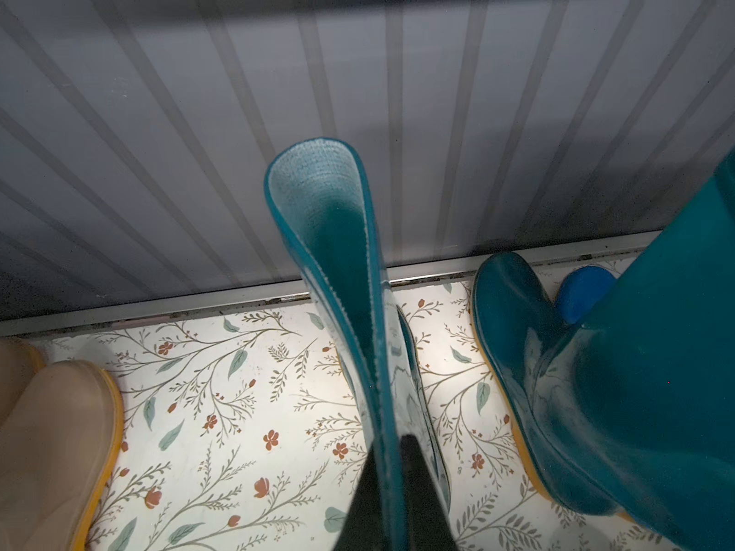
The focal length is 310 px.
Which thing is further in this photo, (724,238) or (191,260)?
(191,260)

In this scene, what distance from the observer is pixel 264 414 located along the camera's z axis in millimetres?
342

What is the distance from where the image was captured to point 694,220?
0.130 meters

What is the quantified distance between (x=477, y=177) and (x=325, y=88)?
17.3 cm

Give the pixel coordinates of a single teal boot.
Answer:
[334,248]

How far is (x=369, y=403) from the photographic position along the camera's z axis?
7.3 centimetres

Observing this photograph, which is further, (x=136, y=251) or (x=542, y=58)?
(x=136, y=251)

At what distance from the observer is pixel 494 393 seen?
0.327 meters

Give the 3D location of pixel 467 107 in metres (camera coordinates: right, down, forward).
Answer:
(0.085, -0.132, 0.252)

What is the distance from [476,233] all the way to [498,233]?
3.2 centimetres

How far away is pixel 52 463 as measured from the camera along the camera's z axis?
0.295 meters

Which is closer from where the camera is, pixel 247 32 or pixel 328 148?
pixel 328 148

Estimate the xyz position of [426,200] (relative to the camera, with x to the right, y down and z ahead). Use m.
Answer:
(0.068, -0.078, 0.340)

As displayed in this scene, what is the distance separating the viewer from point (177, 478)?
1.057 feet

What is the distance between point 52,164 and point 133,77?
4.69 inches

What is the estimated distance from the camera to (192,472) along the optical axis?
32.3cm

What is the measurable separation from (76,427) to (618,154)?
59.8 centimetres

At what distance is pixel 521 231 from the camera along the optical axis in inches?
15.82
